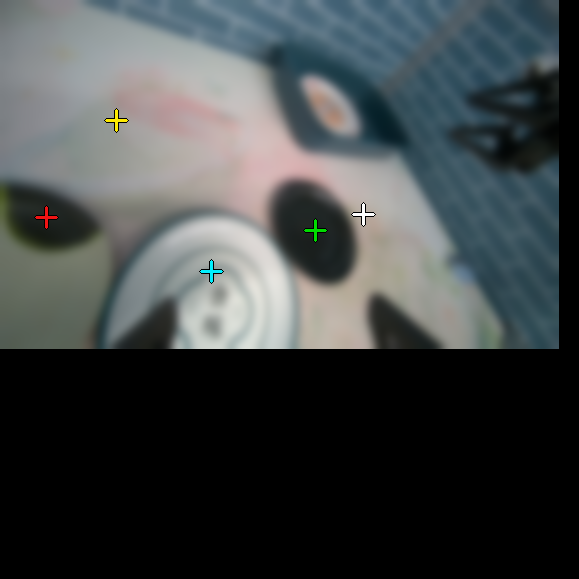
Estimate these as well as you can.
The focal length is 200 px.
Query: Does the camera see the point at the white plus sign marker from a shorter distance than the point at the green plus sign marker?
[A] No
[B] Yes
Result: [A]
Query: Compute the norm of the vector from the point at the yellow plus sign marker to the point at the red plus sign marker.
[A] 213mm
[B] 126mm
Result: [B]
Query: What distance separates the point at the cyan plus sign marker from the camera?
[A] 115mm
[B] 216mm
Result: [B]
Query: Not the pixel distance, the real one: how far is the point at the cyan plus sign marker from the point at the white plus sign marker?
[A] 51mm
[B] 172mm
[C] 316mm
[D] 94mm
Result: [C]
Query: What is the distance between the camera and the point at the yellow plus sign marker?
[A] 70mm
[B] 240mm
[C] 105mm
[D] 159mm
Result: [B]
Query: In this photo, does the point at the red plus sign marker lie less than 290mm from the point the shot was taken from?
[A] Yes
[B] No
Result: [A]
